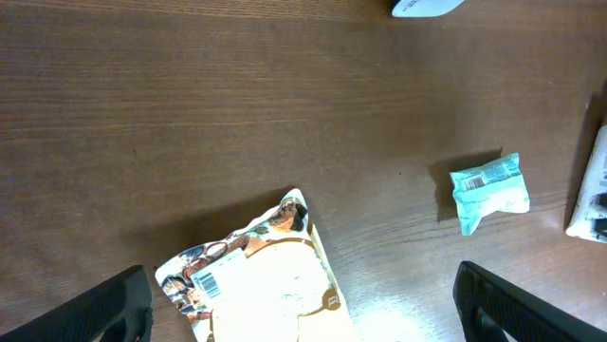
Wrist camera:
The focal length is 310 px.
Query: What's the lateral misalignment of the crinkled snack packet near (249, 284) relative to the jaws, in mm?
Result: 51 millimeters left.
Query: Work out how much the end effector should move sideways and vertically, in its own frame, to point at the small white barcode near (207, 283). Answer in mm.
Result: 86 millimeters left, then 136 millimeters down.
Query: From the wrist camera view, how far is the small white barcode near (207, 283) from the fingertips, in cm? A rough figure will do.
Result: 21 centimeters.
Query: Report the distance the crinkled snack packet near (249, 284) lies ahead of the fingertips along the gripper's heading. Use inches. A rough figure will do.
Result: 6 inches.
